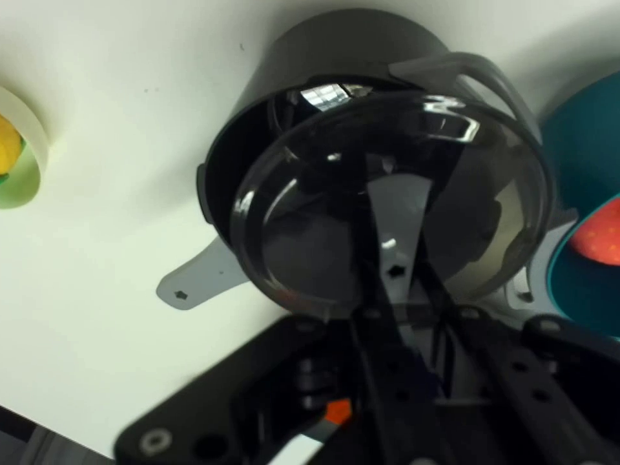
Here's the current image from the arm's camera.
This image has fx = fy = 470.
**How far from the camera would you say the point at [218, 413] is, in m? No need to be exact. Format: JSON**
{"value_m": 0.09}

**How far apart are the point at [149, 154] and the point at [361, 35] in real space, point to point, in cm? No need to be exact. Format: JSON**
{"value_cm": 16}

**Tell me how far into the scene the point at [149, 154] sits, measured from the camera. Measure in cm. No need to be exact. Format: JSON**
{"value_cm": 28}

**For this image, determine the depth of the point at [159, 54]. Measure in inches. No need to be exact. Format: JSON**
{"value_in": 9}

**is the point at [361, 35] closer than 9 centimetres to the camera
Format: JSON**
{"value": false}

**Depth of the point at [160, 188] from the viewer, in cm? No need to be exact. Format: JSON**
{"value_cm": 30}

